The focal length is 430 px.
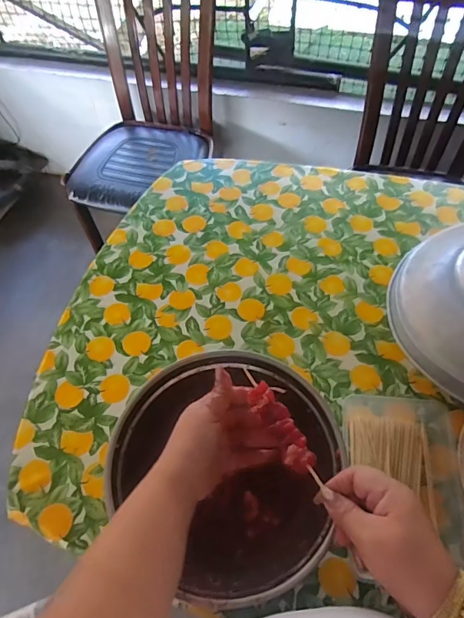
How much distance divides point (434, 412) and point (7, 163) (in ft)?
6.466

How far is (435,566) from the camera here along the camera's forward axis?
1.106 feet

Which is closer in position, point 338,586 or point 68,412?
point 338,586

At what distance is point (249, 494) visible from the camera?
0.590 m

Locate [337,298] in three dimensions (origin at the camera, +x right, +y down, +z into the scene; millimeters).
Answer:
(194, -20, 783)

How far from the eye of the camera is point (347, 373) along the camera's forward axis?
705mm

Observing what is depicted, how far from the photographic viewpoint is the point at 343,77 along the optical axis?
4.936ft

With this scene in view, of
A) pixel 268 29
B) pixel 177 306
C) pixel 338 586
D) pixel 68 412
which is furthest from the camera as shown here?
pixel 268 29

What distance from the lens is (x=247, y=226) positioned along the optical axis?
881 millimetres

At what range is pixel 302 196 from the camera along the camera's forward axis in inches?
36.06

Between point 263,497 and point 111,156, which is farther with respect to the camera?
point 111,156

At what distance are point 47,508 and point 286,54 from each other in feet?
4.958

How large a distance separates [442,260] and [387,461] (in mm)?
310

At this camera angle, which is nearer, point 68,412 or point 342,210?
point 68,412

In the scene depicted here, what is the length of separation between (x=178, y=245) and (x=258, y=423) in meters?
0.476

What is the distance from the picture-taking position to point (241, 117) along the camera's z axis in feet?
5.083

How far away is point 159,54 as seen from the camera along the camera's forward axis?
1.397 m

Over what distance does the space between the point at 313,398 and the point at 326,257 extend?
14.49 inches

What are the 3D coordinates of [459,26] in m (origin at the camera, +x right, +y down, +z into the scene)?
(0.608, -0.755, 1.114)

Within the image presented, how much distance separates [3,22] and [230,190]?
4.396ft

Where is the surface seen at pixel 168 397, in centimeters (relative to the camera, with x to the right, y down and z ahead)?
(-9.2, 12.8, 62.8)

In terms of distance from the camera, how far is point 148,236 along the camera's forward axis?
87.7 cm

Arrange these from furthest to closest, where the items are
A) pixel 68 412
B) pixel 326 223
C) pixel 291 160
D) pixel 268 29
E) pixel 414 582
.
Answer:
pixel 291 160 > pixel 268 29 > pixel 326 223 > pixel 68 412 > pixel 414 582
